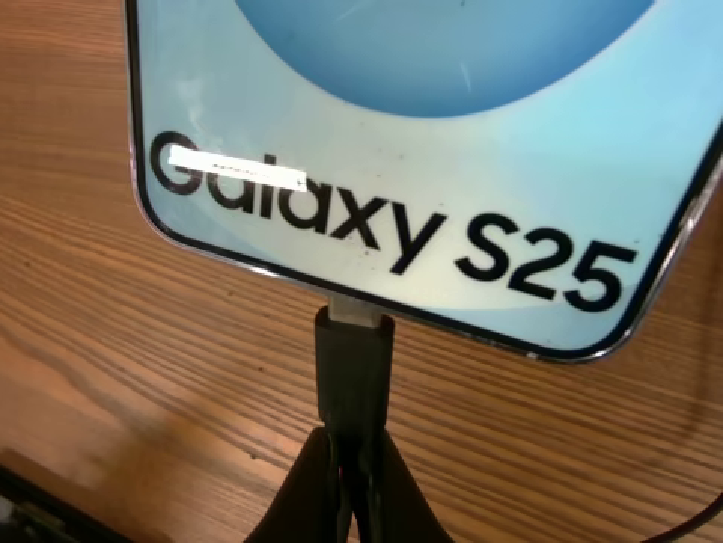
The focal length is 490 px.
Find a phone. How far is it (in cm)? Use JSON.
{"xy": [448, 159], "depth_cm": 5.5}
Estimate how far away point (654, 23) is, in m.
0.045
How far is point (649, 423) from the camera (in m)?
0.241
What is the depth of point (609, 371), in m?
0.247
